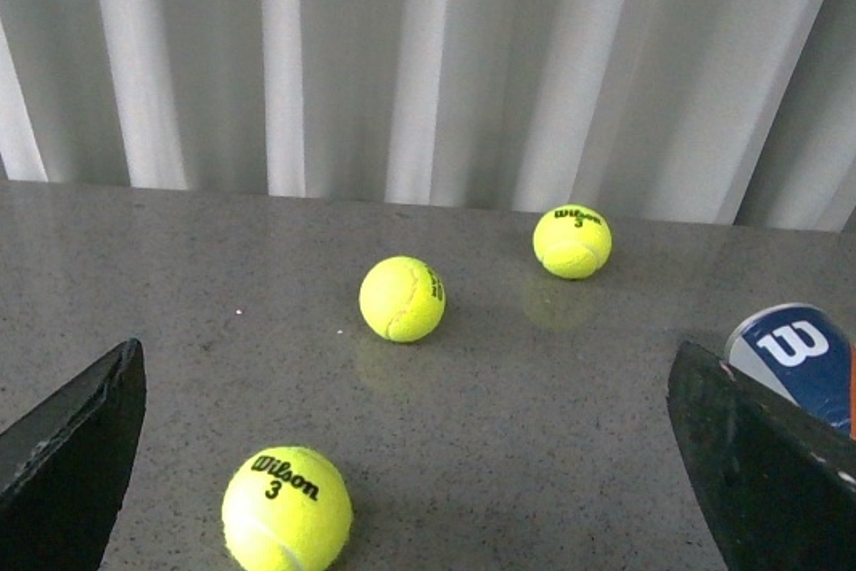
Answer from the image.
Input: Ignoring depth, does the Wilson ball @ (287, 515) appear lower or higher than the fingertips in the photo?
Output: lower
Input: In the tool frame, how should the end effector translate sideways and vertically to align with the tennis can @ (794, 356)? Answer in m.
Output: 0.247 m to the right and 0.170 m down
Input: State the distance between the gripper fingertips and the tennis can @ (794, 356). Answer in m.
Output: 0.359 m
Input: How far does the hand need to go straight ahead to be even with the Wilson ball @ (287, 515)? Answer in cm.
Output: 12.4 cm
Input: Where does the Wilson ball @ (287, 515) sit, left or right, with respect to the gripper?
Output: left
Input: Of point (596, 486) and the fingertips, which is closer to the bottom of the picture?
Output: point (596, 486)
